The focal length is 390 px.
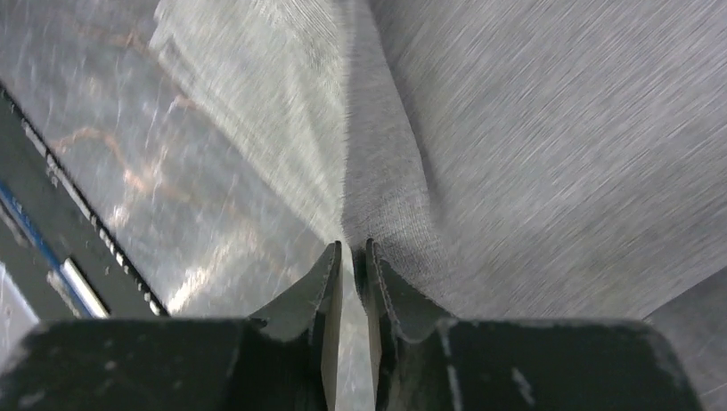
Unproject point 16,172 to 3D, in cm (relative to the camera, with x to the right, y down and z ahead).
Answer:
(-25.7, -2.5, 27.9)

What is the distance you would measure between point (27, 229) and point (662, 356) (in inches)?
14.82

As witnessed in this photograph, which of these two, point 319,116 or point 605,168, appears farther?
point 319,116

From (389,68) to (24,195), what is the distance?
0.292m

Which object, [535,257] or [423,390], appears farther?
[535,257]

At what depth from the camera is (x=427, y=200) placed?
167mm

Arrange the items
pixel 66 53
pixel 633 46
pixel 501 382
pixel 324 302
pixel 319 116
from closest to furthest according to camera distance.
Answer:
pixel 501 382 < pixel 324 302 < pixel 633 46 < pixel 319 116 < pixel 66 53

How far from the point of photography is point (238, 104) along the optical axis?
19.8 centimetres

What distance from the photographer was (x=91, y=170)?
0.251 metres

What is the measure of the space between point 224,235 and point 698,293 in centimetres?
21.7

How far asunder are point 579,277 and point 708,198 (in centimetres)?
5.0

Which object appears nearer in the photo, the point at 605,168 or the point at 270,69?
the point at 605,168

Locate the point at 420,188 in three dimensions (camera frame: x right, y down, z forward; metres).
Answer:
(0.025, -0.007, 0.165)

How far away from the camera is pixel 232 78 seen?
0.197m

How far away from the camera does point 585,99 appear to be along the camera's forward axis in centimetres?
14.2

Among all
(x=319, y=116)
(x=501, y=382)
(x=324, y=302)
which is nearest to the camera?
(x=501, y=382)

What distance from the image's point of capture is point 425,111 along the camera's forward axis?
0.164 metres

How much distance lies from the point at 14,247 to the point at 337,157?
0.949 ft

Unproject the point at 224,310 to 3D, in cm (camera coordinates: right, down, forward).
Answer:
(-8.3, 6.3, 22.9)

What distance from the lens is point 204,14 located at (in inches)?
7.73

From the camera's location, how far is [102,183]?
0.249 m

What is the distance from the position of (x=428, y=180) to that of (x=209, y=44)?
0.439 feet

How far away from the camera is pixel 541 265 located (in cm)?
15.8
